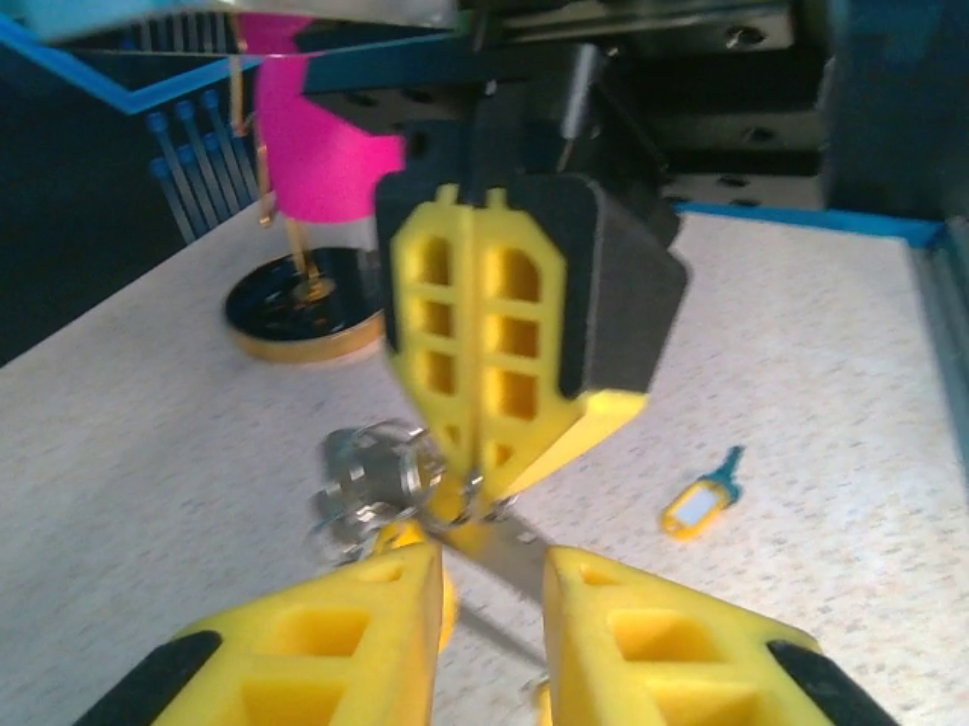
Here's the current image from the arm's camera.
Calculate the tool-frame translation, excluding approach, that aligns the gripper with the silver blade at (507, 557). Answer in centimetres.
right by 0.4 cm, then down by 2.9 cm
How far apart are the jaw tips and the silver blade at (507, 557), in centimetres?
approx 4.5 cm
